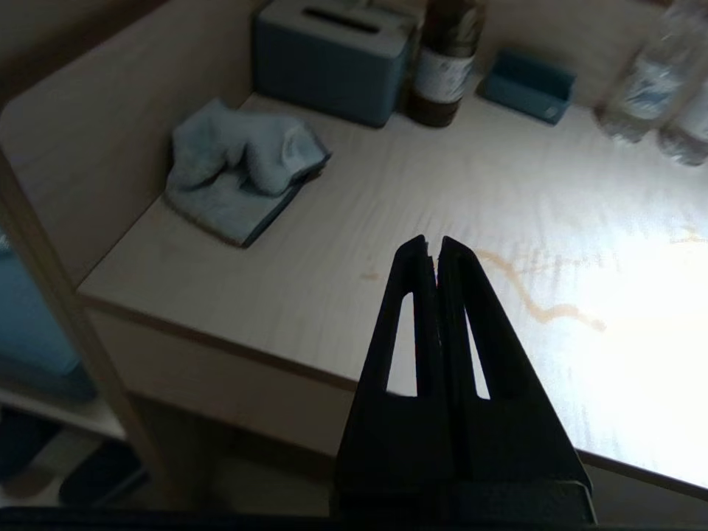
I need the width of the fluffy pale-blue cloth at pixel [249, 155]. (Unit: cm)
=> 11.3 centimeters
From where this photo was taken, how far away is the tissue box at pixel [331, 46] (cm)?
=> 48.9 centimeters
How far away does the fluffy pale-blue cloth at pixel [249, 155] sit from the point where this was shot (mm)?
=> 421 millimeters
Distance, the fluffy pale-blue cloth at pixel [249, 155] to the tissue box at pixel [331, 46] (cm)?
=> 15.9 centimeters
